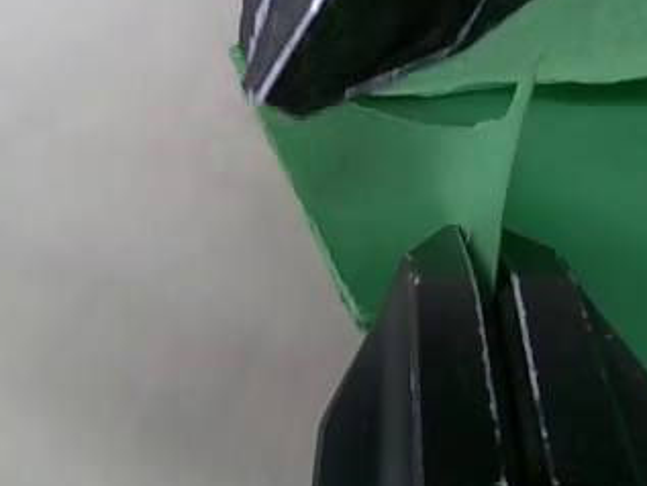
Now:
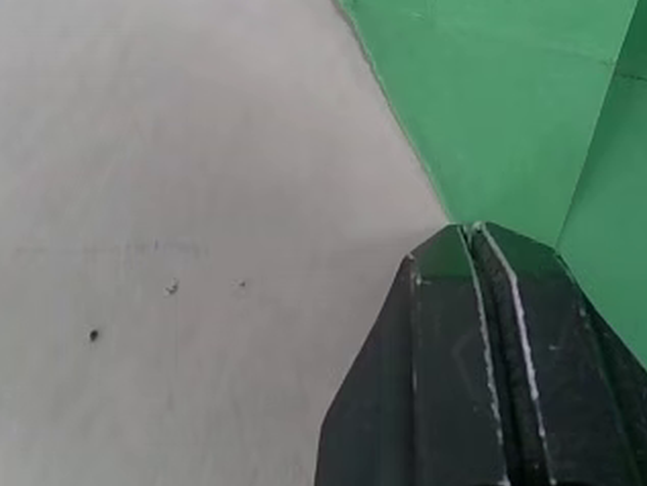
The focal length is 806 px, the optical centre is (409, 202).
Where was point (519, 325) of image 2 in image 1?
on the gripper
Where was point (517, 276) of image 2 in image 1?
on the gripper
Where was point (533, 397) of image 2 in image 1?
on the gripper
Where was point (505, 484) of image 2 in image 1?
on the gripper
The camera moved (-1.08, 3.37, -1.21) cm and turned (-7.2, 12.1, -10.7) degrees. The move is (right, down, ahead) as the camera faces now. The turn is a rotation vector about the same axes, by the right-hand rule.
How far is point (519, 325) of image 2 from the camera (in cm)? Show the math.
In image 1: it moves with the camera, so can't triangulate
Depth ≈ 7.0 cm
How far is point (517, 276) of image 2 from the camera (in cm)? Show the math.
In image 1: it moves with the camera, so can't triangulate
Depth ≈ 7.4 cm
